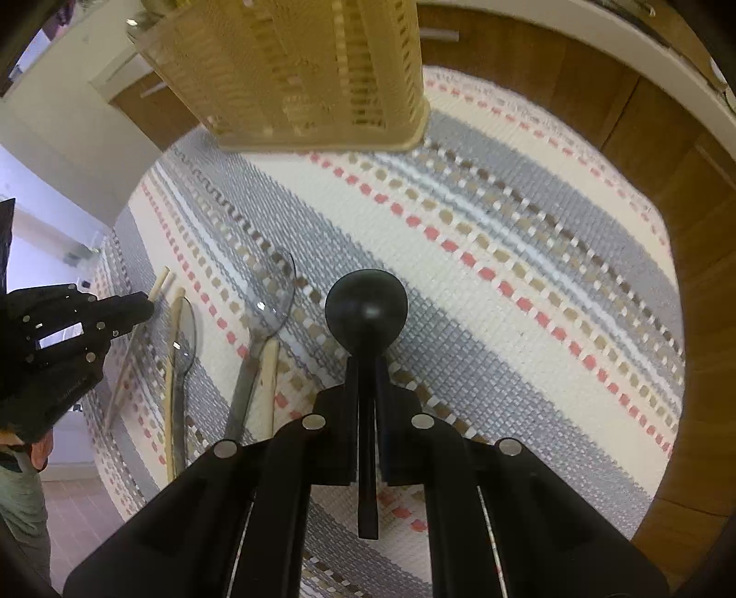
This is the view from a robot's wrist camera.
measured depth of the point at (139, 359): 17.8 centimeters
distance from camera to the point at (391, 531): 11.5 centimeters
dist the point at (285, 123) to the point at (324, 531): 26.1 centimeters
farther item, the point at (285, 123) vs the point at (324, 531): the point at (285, 123)
the point at (159, 466) camera range: 15.1 centimeters
camera-to-point at (441, 239) distance: 15.1 centimeters
